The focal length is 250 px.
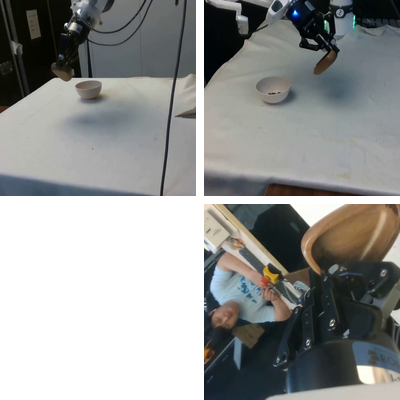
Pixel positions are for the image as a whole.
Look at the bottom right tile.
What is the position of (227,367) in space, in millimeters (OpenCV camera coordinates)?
(-1136, 988, 3728)

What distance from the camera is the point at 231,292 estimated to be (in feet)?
5.647

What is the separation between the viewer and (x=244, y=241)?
1181mm

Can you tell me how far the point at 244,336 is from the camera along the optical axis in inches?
123.60

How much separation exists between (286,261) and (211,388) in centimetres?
308.7

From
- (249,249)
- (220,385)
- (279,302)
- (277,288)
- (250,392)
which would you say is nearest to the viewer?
(249,249)

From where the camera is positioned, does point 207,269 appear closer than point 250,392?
No

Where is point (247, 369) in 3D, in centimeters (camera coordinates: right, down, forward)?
(-68.6, 85.6, 309.8)

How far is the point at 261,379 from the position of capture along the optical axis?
271.5 cm

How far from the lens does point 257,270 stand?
1388 mm

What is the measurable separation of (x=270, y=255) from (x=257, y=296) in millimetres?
664

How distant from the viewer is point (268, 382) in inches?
101.46

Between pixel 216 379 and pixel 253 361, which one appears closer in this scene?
pixel 253 361

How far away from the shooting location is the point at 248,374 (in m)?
2.990

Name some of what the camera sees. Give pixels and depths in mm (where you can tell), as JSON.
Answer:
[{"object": "cup", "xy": [353, 232]}, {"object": "person", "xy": [243, 296], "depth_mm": 1746}]

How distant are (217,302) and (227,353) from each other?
8.388 ft

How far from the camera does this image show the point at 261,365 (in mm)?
2891

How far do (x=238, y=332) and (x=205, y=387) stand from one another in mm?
1490
